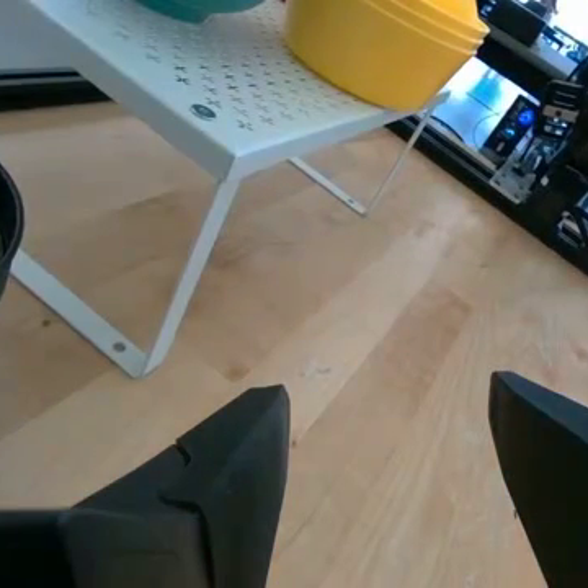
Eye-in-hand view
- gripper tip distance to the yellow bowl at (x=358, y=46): 218 millimeters
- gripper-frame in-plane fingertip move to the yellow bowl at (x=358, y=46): right 1 millimeter; up 85 millimeters
